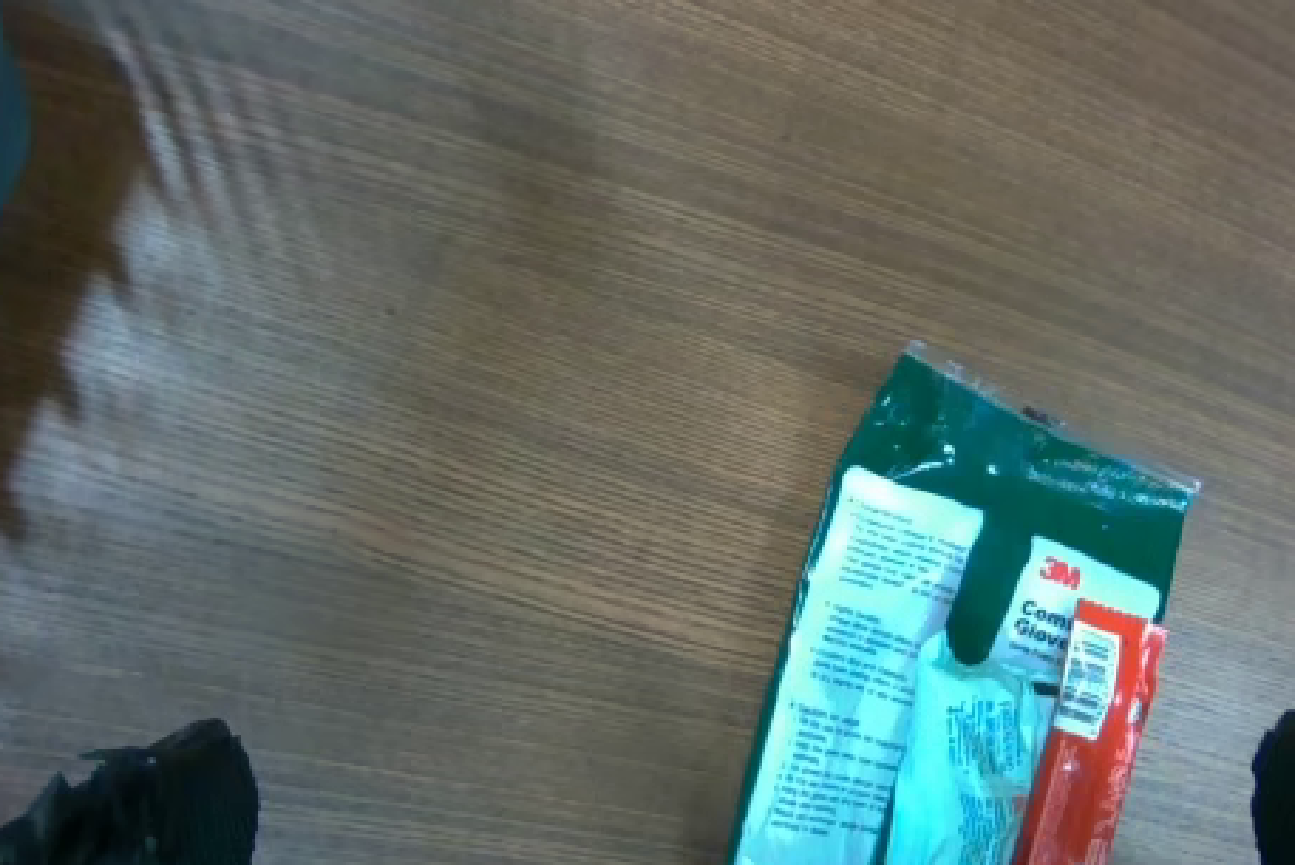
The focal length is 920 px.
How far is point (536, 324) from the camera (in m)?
0.289
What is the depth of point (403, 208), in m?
0.281
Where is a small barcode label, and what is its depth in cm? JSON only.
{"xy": [1092, 667], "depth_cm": 28.2}
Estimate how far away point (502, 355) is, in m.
0.286
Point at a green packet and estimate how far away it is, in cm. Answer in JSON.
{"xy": [990, 523], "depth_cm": 31.3}
